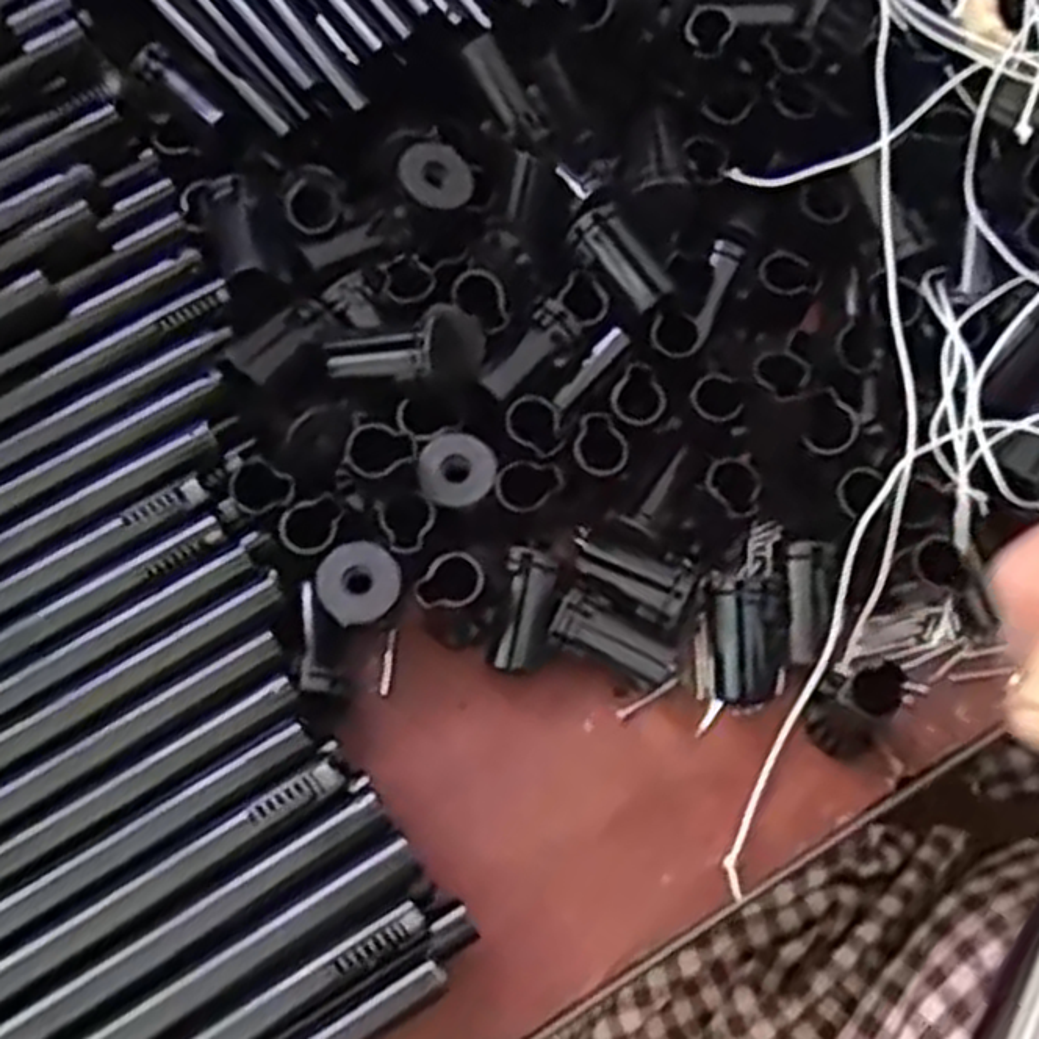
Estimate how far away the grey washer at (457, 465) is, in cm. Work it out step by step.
Edges: (416, 470), (497, 470)
Actual size ~ 2.3 cm
Size in pixels = 497 - 416 = 81 px
Focal length ~ 1090 px
Distance = focal length * actual size / size in pixels = 1090 * 2.3 / 81 = 31.0 cm
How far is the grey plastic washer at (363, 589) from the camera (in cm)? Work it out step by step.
Edges: (313, 582), (402, 582)
Actual size ~ 2.4 cm
Size in pixels = 402 - 313 = 89 px
Distance = focal length * actual size / size in pixels = 1090 * 2.4 / 89 = 29.4 cm
